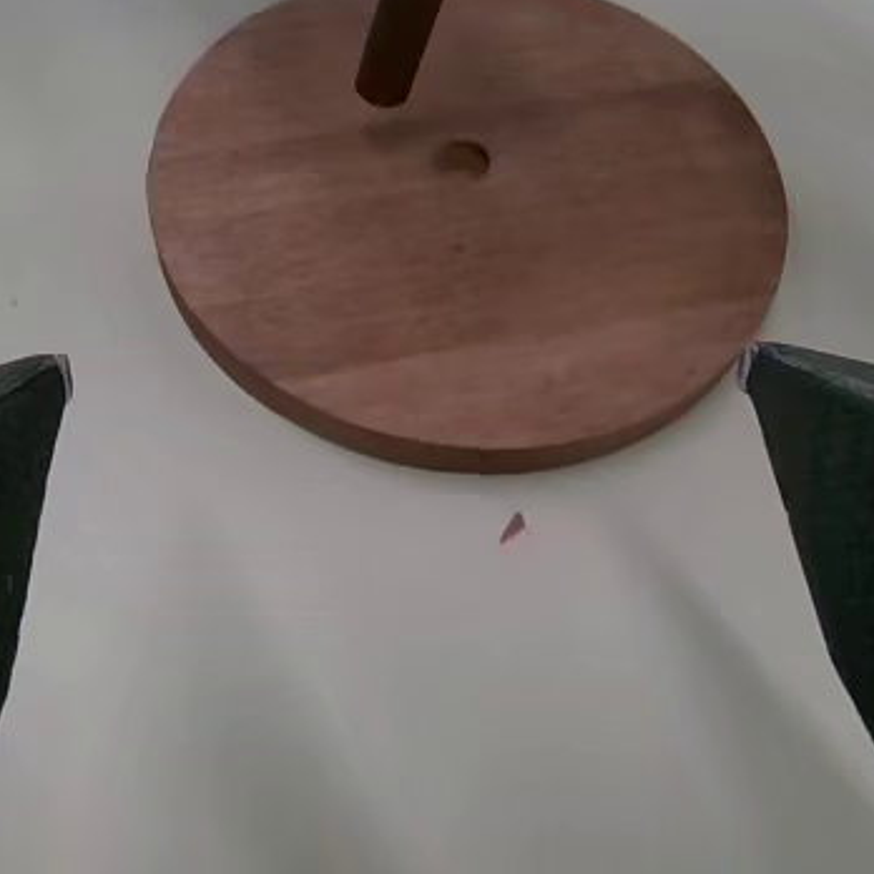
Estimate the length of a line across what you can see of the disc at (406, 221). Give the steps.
Real span ≈ 13.9 cm
Edges: (151, 221), (787, 221)
Span in the image = 787 - 151 = 636 px
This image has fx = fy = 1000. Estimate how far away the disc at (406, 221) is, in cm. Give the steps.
Depth = focal length × real span / span in the image = 1000 × 13.9 / 636 = 21.9 cm
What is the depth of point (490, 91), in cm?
23.8
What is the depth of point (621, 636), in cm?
17.1
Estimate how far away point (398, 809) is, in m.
0.153
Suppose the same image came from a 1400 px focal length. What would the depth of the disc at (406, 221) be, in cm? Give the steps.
Depth = focal length × real span / span in the image = 1400 × 13.9 / 636 = 30.6 cm
